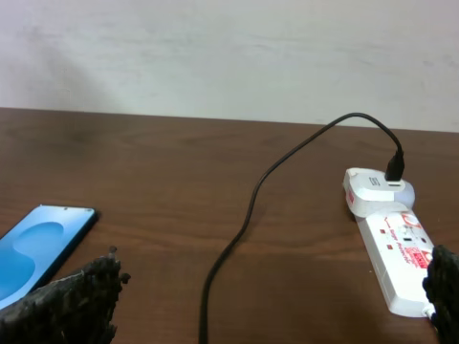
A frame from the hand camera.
The phone: still ahead of the fingertips after they advance 0.3 m in the direction they face? Return JSON.
=> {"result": false}
Tell me the sideways offset of the phone relative to the end effector. (Unit: m) Return JSON. Positive means left.
=> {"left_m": 0.226}
